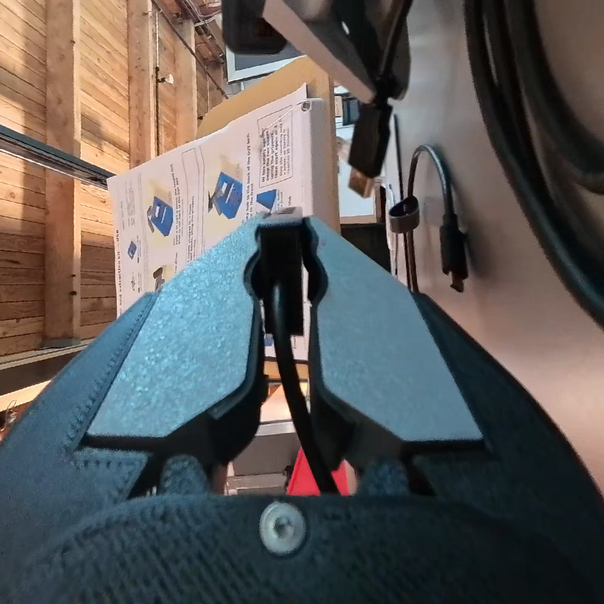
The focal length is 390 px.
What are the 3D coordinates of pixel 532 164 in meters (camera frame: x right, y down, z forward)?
(0.055, -0.034, 0.093)

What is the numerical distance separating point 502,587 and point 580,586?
0.012 m

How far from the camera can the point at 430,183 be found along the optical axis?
23.7 centimetres

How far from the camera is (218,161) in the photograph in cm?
48.4

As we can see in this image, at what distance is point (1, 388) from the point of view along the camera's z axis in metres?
1.853

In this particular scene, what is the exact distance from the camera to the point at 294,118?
39.8 cm

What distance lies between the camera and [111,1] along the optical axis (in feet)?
13.142

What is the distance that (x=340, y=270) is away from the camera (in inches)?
4.03

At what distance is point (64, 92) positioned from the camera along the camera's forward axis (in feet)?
10.299

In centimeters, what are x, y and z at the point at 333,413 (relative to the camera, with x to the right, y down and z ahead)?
(0.5, 1.9, 7.3)

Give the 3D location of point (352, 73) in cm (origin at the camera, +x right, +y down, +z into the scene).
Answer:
(1.9, -8.8, 14.0)

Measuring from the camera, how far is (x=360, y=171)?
15.9 cm

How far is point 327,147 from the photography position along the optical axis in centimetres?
37.3
